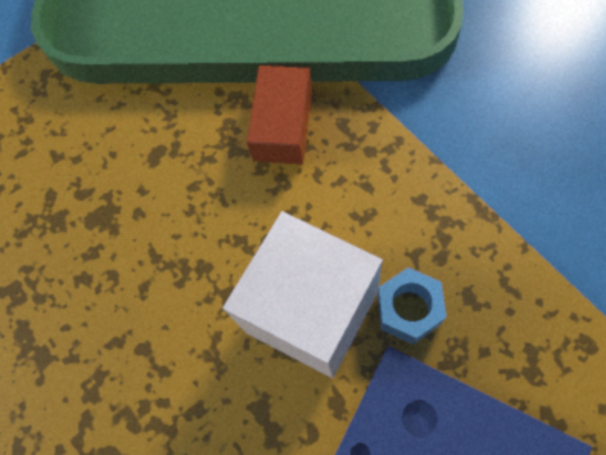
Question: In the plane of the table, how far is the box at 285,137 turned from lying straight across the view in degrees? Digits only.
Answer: 84

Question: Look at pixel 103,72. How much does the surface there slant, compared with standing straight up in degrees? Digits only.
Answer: 0

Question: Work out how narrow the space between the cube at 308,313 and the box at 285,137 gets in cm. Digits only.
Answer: 5.4

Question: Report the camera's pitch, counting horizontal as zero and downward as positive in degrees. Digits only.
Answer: 66

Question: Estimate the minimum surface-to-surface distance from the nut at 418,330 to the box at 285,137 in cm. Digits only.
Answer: 9.0

